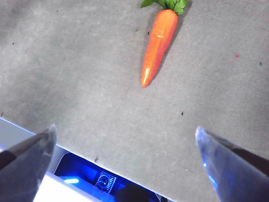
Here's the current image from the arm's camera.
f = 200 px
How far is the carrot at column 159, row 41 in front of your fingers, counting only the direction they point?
24 centimetres

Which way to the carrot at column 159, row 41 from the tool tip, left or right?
Right

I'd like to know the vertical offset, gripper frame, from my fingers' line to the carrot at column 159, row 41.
Up 3 centimetres

